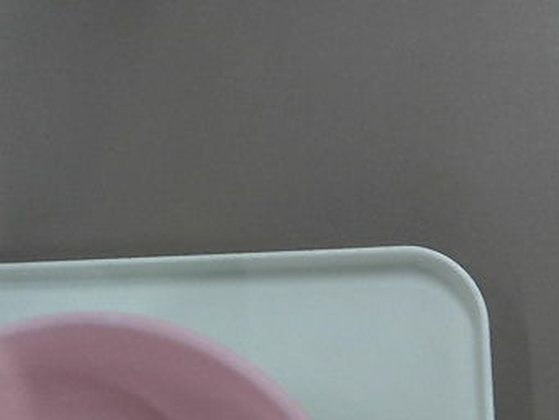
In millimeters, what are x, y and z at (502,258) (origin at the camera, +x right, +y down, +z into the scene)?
(99, 21, 331)

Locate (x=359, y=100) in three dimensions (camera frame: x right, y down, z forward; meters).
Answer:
(0.039, -0.053, 0.365)

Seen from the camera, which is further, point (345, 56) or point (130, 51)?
point (130, 51)

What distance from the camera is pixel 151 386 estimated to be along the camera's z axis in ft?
0.813

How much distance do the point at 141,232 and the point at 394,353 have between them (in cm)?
13.9

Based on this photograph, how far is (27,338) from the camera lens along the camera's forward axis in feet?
0.788

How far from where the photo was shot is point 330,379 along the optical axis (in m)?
0.339

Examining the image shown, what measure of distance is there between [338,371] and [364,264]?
0.162 feet

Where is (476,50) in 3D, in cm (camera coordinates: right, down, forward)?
(9.3, -7.5, 35.5)

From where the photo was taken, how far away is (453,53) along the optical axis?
0.357 meters

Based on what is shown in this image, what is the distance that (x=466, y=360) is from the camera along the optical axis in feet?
1.065

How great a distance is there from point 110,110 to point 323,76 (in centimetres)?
11.4

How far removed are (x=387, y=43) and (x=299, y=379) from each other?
0.166 metres

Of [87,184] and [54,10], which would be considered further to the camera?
[54,10]

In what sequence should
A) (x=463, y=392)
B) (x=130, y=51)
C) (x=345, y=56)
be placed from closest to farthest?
(x=463, y=392), (x=345, y=56), (x=130, y=51)

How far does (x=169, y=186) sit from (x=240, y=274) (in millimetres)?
60

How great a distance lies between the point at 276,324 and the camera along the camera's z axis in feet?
1.153

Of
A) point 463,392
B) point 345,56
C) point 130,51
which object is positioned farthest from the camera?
point 130,51

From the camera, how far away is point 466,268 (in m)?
0.335

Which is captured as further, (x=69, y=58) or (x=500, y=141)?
(x=69, y=58)

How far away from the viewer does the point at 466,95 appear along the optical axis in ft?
1.153

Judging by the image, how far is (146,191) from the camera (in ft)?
1.265

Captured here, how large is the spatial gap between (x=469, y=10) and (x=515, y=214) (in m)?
0.101
